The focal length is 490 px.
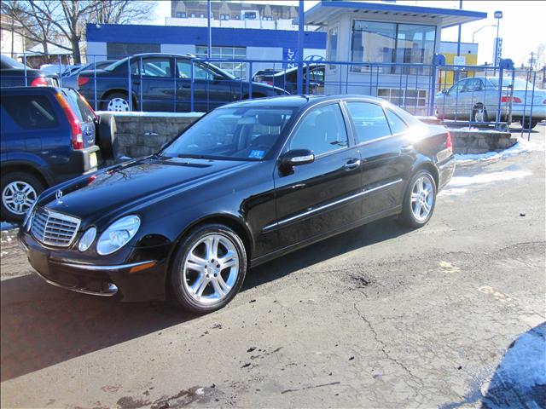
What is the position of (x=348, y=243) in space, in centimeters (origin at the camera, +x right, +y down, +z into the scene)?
(83, 43, 541)

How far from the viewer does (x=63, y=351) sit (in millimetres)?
3012

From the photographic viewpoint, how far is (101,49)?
118 feet

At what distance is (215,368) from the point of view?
3039 mm

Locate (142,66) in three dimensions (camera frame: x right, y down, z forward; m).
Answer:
(-2.89, -3.07, 10.86)

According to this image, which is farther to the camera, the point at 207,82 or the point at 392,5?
the point at 392,5

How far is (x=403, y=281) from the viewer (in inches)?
171

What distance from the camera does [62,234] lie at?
3418mm

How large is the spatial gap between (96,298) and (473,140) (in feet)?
33.0

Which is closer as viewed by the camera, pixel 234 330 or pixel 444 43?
pixel 234 330

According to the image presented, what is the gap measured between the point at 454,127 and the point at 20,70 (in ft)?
32.7

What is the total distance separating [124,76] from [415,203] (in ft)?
24.9

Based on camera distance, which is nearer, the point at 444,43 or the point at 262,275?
the point at 262,275

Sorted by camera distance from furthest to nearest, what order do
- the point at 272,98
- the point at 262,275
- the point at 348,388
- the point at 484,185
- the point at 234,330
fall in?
1. the point at 484,185
2. the point at 272,98
3. the point at 262,275
4. the point at 234,330
5. the point at 348,388

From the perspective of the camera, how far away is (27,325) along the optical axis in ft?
5.35

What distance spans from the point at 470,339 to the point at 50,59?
1284 cm

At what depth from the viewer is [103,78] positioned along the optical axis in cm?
1071

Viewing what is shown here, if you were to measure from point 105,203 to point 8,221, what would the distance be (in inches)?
127

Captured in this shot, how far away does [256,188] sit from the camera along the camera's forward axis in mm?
4039

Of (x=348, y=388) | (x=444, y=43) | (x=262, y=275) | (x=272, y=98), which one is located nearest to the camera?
(x=348, y=388)

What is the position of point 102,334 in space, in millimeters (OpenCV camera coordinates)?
(-1191, 911, 3428)

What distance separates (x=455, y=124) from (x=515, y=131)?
357 centimetres

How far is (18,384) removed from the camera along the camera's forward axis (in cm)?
145
